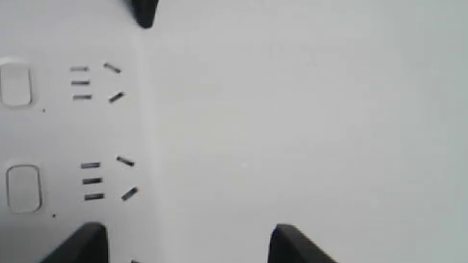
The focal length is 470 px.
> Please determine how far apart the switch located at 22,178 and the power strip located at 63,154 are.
1.8cm
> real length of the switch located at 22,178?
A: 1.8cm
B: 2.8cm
A
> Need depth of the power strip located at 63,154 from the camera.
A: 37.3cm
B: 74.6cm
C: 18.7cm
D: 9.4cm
C
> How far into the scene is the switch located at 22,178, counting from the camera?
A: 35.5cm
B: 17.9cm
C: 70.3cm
B
